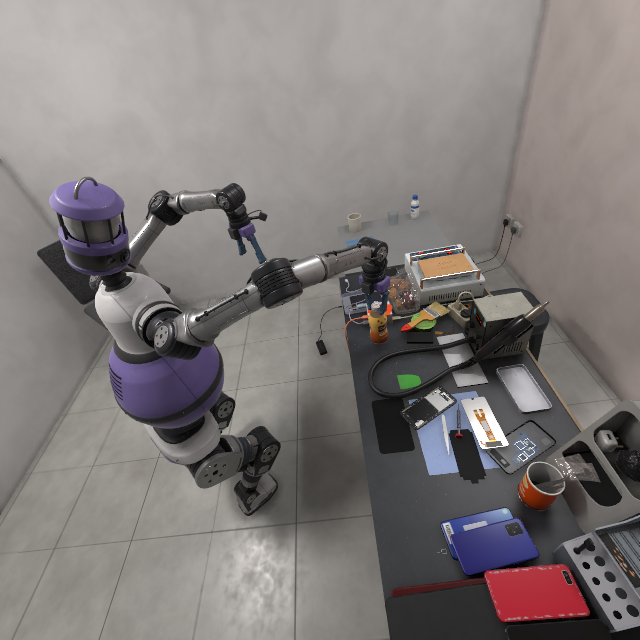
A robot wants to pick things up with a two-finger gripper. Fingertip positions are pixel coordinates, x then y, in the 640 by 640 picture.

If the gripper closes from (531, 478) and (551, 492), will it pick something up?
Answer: No

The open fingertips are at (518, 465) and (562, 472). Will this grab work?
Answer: Yes

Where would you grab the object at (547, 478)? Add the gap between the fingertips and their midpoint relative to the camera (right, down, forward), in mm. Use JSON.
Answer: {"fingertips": [[520, 468], [564, 499]], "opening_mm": 90, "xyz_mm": [486, 359, 731]}

